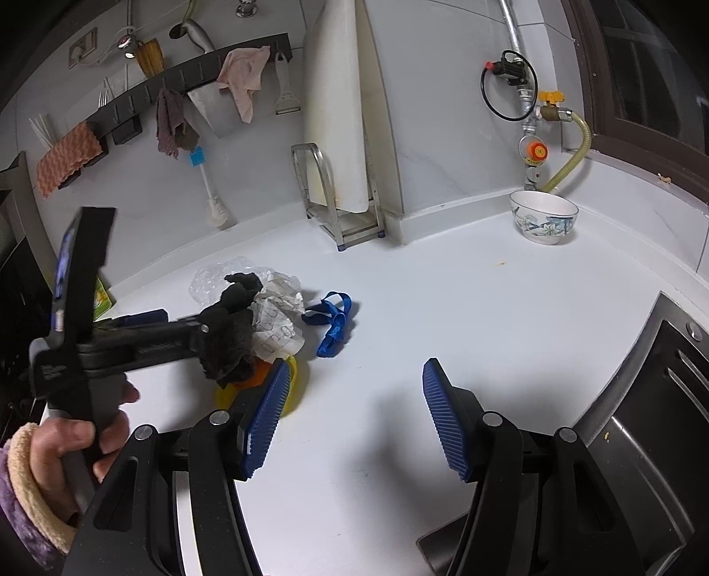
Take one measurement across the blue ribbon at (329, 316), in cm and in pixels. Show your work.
True size: about 5.5 cm
Endpoints: (322, 299), (342, 348)
Size in the image = sqrt((342 - 322)^2 + (348 - 299)^2) = 53 px
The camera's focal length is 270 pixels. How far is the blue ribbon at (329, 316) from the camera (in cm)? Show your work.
Depth = focal length * true size / size in the image = 270 * 5.5 / 53 = 28.0 cm
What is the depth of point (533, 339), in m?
0.214
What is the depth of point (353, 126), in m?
0.263
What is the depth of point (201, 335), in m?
0.158
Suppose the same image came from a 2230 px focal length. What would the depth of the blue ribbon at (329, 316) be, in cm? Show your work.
Depth = focal length * true size / size in the image = 2230 * 5.5 / 53 = 231.4 cm
